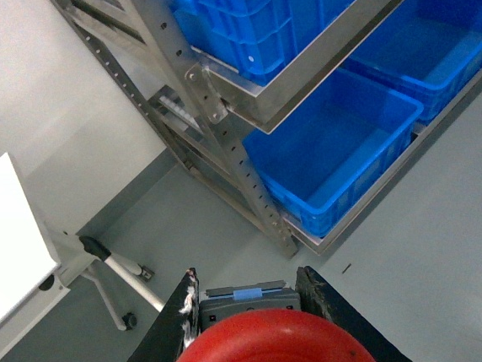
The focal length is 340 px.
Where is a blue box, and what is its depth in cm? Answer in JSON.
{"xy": [356, 150], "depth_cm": 101.5}
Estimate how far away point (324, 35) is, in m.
0.54
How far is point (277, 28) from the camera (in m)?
0.47
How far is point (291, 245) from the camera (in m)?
1.10
